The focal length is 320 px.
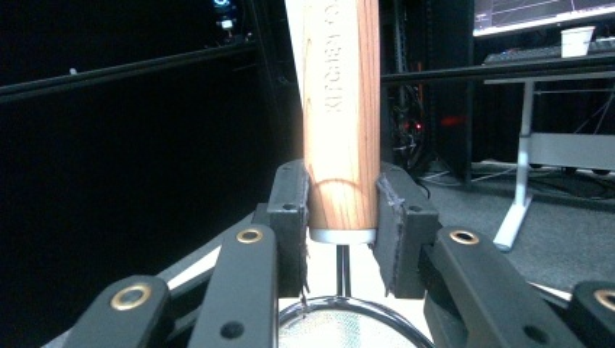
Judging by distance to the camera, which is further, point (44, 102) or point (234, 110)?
point (234, 110)

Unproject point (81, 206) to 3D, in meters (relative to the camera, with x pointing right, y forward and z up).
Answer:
(-0.698, 0.971, -0.103)

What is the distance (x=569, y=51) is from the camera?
926mm

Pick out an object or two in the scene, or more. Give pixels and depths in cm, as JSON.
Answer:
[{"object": "wooden handle", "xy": [341, 118], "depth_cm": 9.2}]

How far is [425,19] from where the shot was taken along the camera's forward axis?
5.785ft

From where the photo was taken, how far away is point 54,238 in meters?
0.928

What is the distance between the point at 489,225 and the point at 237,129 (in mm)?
1210

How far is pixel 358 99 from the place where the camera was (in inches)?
3.63

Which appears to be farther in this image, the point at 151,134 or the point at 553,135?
the point at 553,135

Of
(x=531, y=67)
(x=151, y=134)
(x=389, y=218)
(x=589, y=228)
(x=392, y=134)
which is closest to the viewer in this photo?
(x=389, y=218)

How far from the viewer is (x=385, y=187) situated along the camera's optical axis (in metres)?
0.090

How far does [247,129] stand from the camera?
1.423 m

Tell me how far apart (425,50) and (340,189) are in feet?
6.561

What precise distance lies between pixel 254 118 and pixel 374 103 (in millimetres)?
1396

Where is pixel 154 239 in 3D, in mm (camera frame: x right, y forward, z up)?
(-557, 1148, -243)

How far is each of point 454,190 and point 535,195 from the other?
1.216ft

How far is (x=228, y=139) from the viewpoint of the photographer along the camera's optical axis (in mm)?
1349

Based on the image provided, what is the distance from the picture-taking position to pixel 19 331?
0.890 meters
